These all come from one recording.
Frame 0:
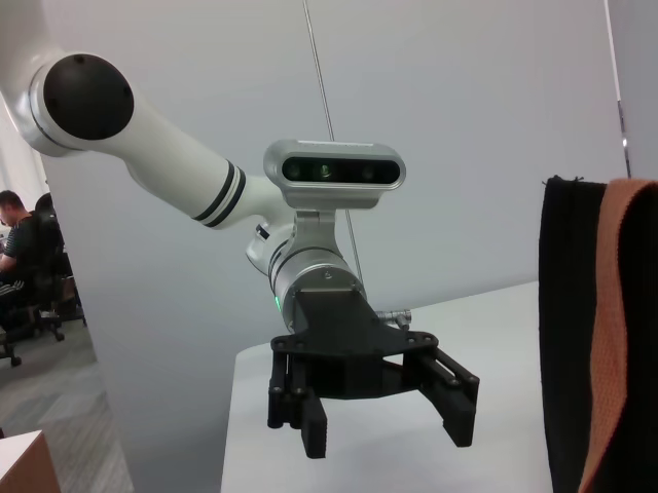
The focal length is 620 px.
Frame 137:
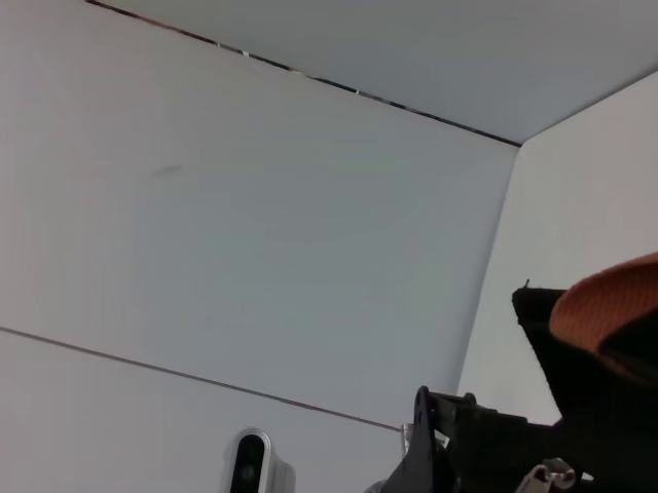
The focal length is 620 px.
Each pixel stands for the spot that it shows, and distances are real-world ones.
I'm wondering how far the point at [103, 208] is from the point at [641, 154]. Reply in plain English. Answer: The Euclidean distance from the point at [641, 154] to the point at [103, 208] measures 23.0 in.
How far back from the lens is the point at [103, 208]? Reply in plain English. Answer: The estimated depth of the point at [103, 208] from the camera is 29.3 in.
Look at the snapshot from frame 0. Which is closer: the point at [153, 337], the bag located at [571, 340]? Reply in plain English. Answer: Out of the point at [153, 337] and the bag located at [571, 340], closest to the camera is the bag located at [571, 340].
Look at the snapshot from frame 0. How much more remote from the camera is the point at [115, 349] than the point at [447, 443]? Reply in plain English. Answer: Along the optical axis, the point at [115, 349] is offset behind the point at [447, 443] by 14.7 in.
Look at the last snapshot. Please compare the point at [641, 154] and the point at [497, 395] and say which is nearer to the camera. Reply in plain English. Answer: Comparing the point at [641, 154] with the point at [497, 395], the nearer to the camera is the point at [641, 154].
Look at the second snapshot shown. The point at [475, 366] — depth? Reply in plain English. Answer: From where the picture was taken, the point at [475, 366] is about 31.5 in away.
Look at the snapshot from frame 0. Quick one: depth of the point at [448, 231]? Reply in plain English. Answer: The camera's distance to the point at [448, 231] comes out to 35.3 in.
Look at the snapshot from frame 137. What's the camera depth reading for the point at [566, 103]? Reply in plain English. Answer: The point at [566, 103] lies at roughly 28.3 in from the camera.
